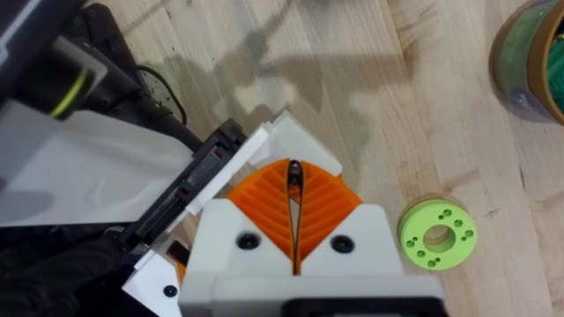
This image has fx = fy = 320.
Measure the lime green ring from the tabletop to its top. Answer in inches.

0.8 inches.

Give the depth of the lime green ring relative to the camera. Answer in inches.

15.2 inches.

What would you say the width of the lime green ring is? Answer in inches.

3.6 inches.

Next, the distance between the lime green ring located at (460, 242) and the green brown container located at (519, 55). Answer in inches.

8.6 inches.

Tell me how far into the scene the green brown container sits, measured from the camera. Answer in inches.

11.3 inches.

